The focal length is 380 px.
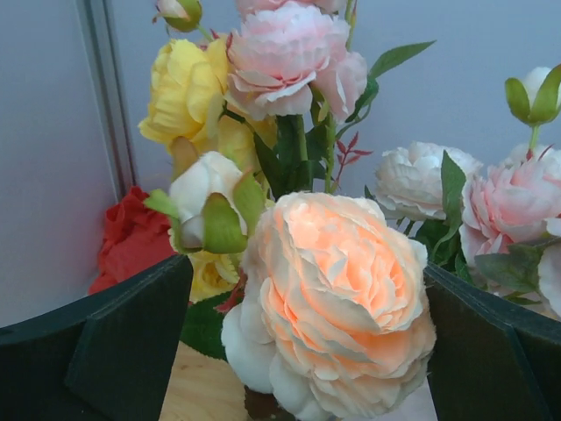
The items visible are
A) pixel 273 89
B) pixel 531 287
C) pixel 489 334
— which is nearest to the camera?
pixel 489 334

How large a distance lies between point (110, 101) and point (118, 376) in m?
0.564

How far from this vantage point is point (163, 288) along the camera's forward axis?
0.404ft

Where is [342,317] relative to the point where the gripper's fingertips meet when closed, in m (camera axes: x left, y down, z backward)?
(-0.011, 0.009, 0.047)

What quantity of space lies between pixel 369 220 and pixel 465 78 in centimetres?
43.5

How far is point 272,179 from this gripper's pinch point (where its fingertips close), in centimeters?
9.8

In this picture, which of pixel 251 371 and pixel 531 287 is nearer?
pixel 251 371

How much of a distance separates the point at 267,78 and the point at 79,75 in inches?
17.18

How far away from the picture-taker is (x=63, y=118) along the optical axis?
50.0 cm

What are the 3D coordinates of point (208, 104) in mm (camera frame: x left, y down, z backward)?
(35, -51, -184)

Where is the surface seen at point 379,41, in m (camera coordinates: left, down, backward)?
(-0.122, -0.209, -0.464)

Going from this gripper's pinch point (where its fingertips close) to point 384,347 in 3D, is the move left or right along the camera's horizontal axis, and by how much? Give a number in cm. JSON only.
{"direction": "right", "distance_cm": 2.3}

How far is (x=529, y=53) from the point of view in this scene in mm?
434

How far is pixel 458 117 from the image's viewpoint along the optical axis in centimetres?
49.8

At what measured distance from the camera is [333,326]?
0.102m

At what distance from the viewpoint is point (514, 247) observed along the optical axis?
0.502ft

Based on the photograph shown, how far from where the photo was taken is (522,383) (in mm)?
68

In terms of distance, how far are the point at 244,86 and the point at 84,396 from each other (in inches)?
6.03

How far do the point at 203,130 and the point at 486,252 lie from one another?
147mm

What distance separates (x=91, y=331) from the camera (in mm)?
82

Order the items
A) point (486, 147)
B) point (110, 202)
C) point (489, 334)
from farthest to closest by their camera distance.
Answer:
point (110, 202) > point (486, 147) > point (489, 334)

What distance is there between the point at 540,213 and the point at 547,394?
0.123 m

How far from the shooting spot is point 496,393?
0.255ft

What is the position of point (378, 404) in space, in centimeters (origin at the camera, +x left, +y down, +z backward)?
(-2.8, 5.6, -10.7)

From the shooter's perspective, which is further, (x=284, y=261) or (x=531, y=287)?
(x=531, y=287)

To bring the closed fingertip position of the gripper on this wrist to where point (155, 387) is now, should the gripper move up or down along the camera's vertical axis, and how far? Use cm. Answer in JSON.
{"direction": "down", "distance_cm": 3.4}

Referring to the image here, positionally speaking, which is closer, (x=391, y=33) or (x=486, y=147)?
(x=391, y=33)
